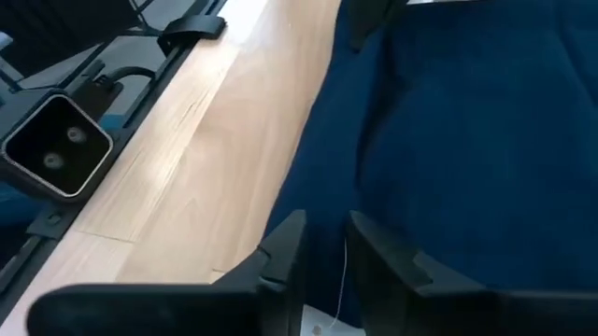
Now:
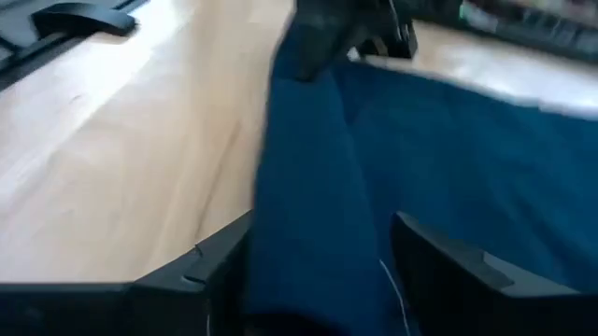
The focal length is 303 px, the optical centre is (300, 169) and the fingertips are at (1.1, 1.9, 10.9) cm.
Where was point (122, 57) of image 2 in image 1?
[216, 60]
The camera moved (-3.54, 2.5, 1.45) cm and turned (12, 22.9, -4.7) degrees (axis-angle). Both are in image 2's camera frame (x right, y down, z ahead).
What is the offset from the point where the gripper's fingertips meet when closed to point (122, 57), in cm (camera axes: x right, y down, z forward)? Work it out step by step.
Match in image 1: (216, 60)
Lens distortion: small
Without the rotation = (216, 60) rotated by (-12, -22.9, 4.7) degrees = (80, 100)
Shift in y = 100 − 57 = 43 px
Pixels from centre = 100 − 169 = -69 px
Depth = (focal length × move down − pixels from centre × move ahead) / shift = (303 × 2.5 − (-69) × 1.45) / 43 = (757.5 − (-100.05)) / 43 = 857.55 / 43 = 19.9 cm
Right of the camera ≈ -11.8 cm
Down from the camera ≈ -7.5 cm
From the fingertips = (right, down, depth) − fingertips = (-11.8, -7.5, 19.9) − (1.1, 1.9, 10.9) = (-12.9, -9.4, 9.0) cm
Between the fingers? no
